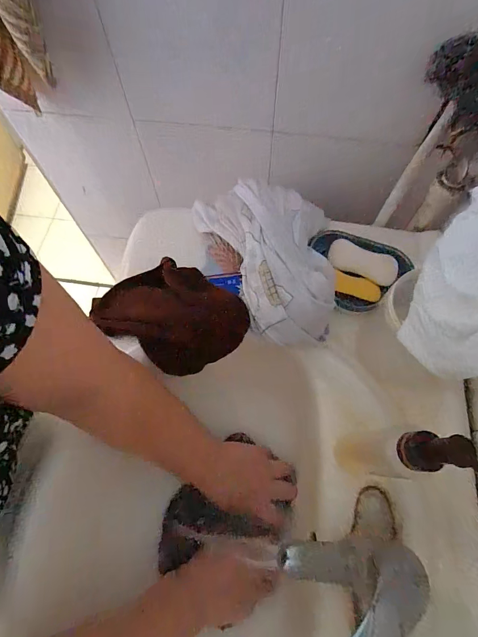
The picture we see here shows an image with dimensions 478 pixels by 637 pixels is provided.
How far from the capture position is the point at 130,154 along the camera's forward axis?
1.976 ft

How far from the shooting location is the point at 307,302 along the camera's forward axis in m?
0.355

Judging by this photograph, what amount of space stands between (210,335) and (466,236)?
10.64 inches

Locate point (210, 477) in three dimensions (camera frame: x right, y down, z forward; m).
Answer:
(-0.033, 0.187, 0.409)

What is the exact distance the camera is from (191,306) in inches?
15.85

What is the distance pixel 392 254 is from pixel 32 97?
19.33 inches

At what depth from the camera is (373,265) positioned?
1.433ft

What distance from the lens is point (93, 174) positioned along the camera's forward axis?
2.151 ft

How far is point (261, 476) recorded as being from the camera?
0.431m

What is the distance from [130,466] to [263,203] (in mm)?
344

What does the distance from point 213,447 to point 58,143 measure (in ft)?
1.862

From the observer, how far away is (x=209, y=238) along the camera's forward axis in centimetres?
45.5

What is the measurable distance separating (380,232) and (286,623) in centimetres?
49.6

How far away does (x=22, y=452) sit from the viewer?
34.4cm

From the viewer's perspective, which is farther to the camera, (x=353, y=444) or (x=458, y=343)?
(x=353, y=444)

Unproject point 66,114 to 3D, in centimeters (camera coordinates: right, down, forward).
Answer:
(-25.7, -30.3, 51.8)

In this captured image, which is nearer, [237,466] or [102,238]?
[237,466]

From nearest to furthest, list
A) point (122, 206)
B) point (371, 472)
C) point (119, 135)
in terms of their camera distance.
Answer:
point (371, 472)
point (119, 135)
point (122, 206)

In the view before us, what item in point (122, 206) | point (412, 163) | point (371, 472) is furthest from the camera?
point (122, 206)

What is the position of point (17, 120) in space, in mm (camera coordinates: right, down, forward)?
(-354, -316, 557)

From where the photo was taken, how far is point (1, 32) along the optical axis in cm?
36.2

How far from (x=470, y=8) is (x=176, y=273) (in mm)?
452

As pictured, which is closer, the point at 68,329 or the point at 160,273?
the point at 68,329
